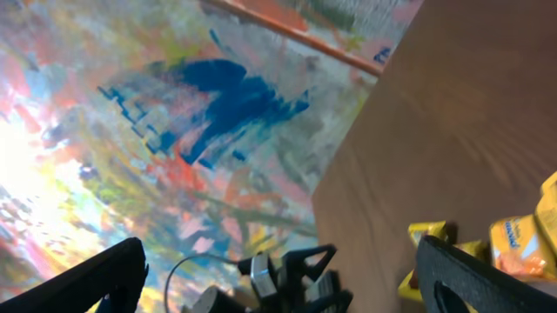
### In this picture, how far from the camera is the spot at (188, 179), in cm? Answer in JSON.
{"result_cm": 133.9}

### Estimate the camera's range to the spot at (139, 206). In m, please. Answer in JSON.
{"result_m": 1.434}

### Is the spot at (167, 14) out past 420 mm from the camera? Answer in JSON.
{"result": true}

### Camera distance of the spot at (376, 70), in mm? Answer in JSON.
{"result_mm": 1033}

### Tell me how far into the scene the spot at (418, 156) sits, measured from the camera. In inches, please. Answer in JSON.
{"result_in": 20.0}

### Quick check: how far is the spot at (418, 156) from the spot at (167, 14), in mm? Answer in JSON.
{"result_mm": 917}

